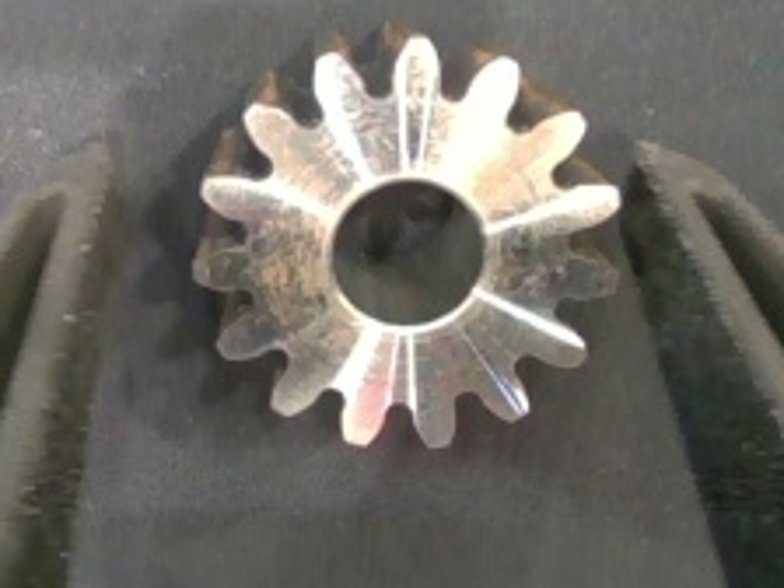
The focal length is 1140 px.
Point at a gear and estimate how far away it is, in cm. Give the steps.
Position in the image: (414, 145)
Opposite edges: (218, 157), (554, 307)
Span in pixels = √((554 − 218)² + (307 − 157)²) = 368 px
Actual span ≈ 3.7 cm
Depth = focal length × actual span / span in pixels = 1140 × 3.7 / 368 = 11.5 cm
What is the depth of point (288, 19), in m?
0.13
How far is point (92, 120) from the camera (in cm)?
13.2
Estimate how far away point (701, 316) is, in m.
0.10
